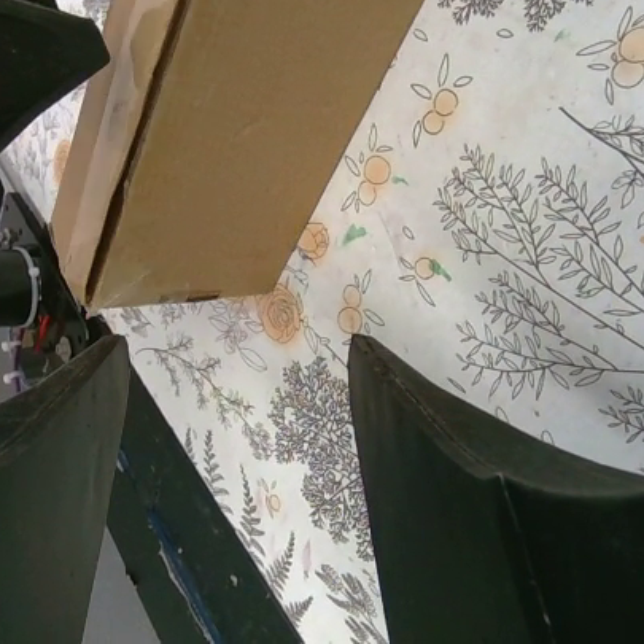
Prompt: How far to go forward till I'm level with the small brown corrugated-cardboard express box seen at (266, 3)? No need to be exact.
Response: Something like 9 centimetres.

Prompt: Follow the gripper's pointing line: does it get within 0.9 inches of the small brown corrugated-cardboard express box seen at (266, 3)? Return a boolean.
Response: false

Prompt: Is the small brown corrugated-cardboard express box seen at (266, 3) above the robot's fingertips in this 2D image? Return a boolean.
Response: True.

